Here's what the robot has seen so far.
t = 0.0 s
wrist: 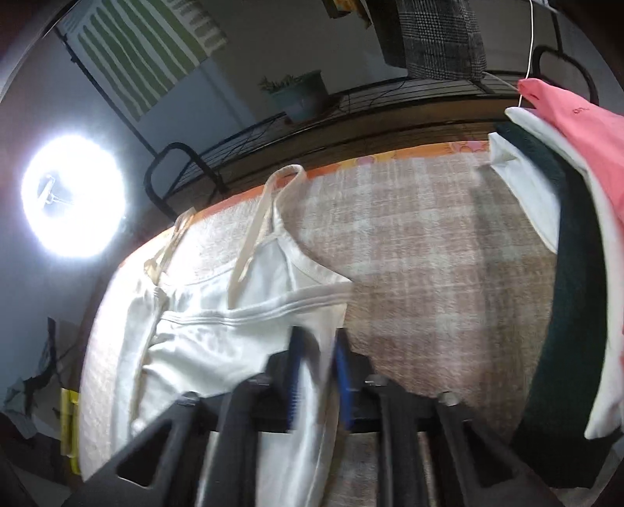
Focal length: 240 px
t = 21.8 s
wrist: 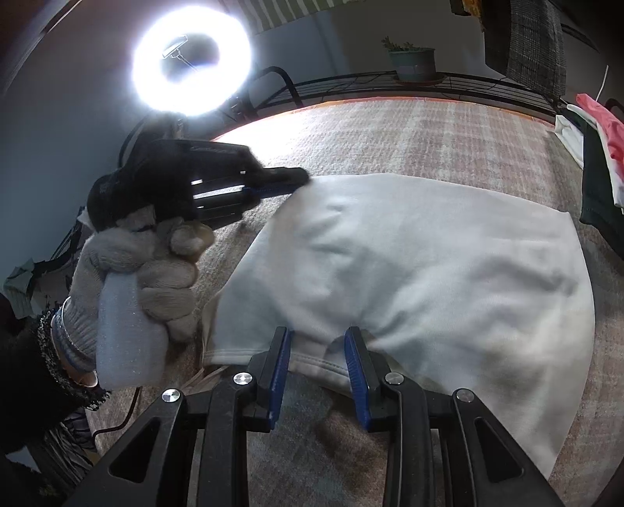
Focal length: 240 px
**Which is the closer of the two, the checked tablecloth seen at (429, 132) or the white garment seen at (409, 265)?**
the white garment

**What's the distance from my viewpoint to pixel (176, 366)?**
approximately 16.2 centimeters

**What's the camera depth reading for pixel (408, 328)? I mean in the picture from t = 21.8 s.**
approximately 10.6 centimeters

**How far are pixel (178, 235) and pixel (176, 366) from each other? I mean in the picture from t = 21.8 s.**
approximately 10.9 centimeters

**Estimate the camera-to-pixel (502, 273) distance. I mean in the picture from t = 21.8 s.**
approximately 9.7 centimeters

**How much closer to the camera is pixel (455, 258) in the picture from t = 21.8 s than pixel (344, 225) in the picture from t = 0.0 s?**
5.2 centimeters

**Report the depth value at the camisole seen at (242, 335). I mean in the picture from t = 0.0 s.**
approximately 14.6 centimeters

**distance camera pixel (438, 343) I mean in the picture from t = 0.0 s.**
approximately 9.9 centimeters

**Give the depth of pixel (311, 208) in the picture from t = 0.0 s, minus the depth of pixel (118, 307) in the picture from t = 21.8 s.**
7.9 centimeters

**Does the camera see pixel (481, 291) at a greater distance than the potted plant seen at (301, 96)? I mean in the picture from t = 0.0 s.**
no

